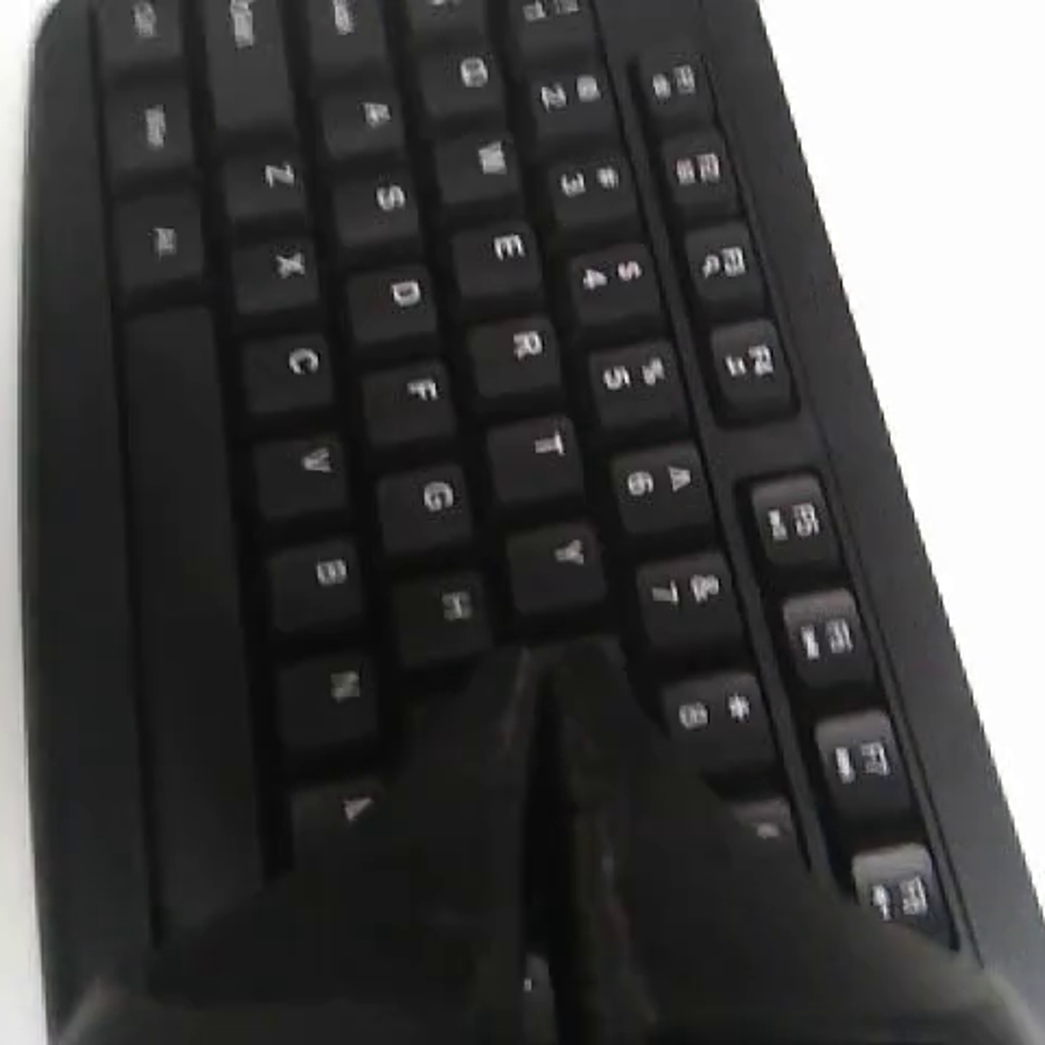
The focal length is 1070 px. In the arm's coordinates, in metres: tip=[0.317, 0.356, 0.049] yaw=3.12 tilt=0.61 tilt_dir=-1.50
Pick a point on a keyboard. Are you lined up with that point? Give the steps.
Keyboard: pixel (440, 347)
Where the gripper would land, going straight down: (549, 773)
Error right in the picture ≈ -0.021 m
Error up in the picture ≈ 0.070 m
Picture right, in the arm's axes = (cos(yaw), sin(yaw)) = (cos(3.12), sin(3.12)) = (-1.000, 0.022)
Picture up, in the arm's axes = (-sin(yaw), cos(yaw)) = (-0.022, -1.000)
Move = error right × picture right + error up × picture up = -0.021 × (-1.000, 0.022) + 0.070 × (-0.022, -1.000) = (0.019, -0.070) m
Goal = tip + move = (0.317, 0.356) + (0.019, -0.070) = (0.336, 0.286) m
Length of the move = √(0.019² + (-0.070)²) = 0.073 m
Lined up (within 0.02 m)? 0.073 ≥ 0.02, so no
